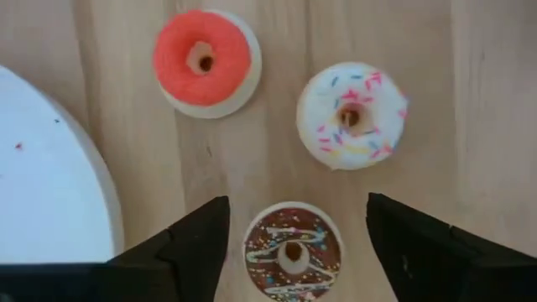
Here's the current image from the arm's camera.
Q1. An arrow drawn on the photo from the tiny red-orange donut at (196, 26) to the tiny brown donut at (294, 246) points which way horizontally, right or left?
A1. right

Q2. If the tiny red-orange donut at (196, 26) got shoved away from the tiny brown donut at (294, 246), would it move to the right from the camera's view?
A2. no

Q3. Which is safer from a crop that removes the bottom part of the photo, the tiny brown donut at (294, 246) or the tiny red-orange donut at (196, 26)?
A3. the tiny red-orange donut

